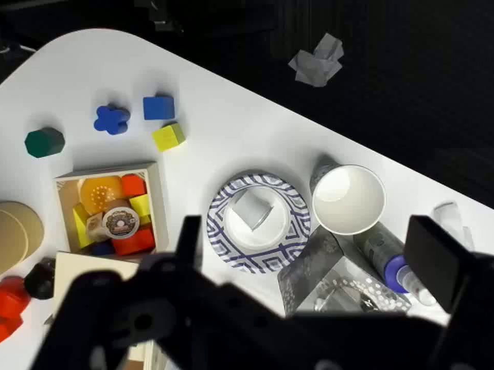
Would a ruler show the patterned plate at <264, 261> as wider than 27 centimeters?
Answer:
no
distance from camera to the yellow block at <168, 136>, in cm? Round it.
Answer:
50 centimeters
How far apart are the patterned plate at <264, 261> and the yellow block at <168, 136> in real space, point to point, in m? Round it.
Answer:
0.23 meters
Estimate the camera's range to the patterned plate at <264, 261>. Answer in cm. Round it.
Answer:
57 centimeters
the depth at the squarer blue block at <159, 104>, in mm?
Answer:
496 millimeters
